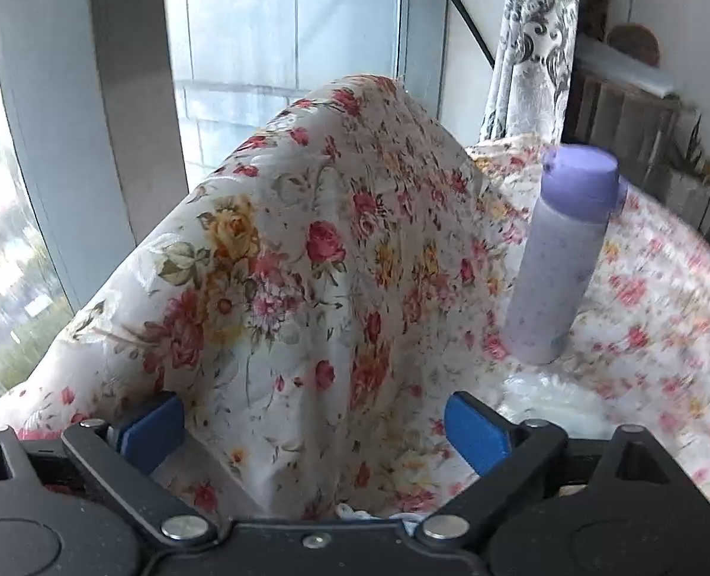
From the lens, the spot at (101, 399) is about 11.1 cm away.
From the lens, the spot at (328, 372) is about 19.2 cm away.
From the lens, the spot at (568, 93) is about 71.3 cm away.
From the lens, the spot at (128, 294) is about 13.3 cm away.
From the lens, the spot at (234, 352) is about 15.9 cm away.
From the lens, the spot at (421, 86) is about 121.3 cm away.
